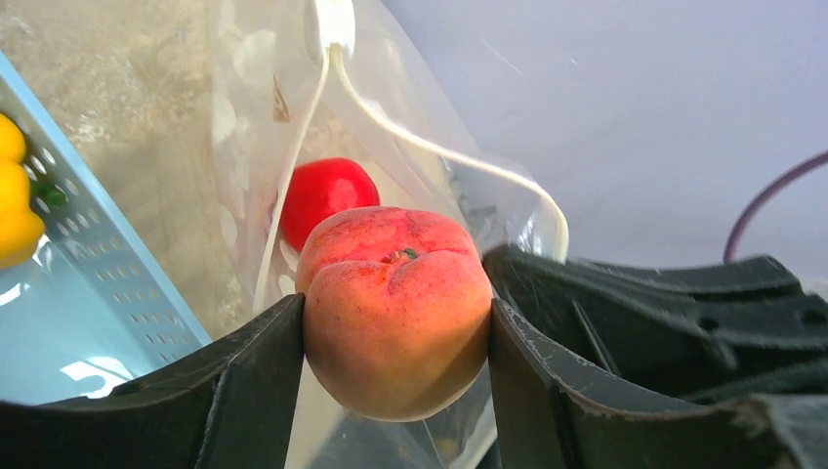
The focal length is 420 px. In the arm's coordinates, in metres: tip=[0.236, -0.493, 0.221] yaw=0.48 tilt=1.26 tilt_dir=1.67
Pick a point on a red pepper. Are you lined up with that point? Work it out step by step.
Red pepper: at (332, 188)
Going straight down, the gripper lands at: (398, 306)
Gap right in the image ~ 0.066 m (measured in the arm's xy plane; from this camera angle, the point appears left of the landing spot)
Gap up in the image ~ 0.094 m
Image right, in the arm's axes = (cos(yaw), sin(yaw)) = (cos(0.48), sin(0.48)) = (0.887, 0.462)
Image up, in the arm's axes = (-sin(yaw), cos(yaw)) = (-0.462, 0.887)
Move = gap right * image right + gap up * image up = 0.066 * (0.887, 0.462) + 0.094 * (-0.462, 0.887) = (0.015, 0.114) m
New position = tip + move = (0.236, -0.493) + (0.015, 0.114) = (0.251, -0.379) m
Length of the move = sqrt(0.015**2 + 0.114**2) = 0.115 m
Lined up (within 0.02 m)? 0.115 >= 0.02, so no
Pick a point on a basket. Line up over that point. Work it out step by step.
Basket: at (99, 322)
Going straight down, the gripper lands at: (398, 306)
Gap right in the image ~ -0.040 m
Gap up in the image ~ -0.003 m
Image right, in the arm's axes = (cos(yaw), sin(yaw)) = (cos(0.48), sin(0.48)) = (0.887, 0.462)
Image up, in the arm's axes = (-sin(yaw), cos(yaw)) = (-0.462, 0.887)
Move = gap right * image right + gap up * image up = -0.040 * (0.887, 0.462) + (-0.003) * (-0.462, 0.887) = (-0.034, -0.021) m
New position = tip + move = (0.236, -0.493) + (-0.034, -0.021) = (0.202, -0.514) m
Length of the move = sqrt((-0.034)**2 + (-0.021)**2) = 0.040 m
Lined up before the move (within 0.02 m)? 0.040 >= 0.02, so no
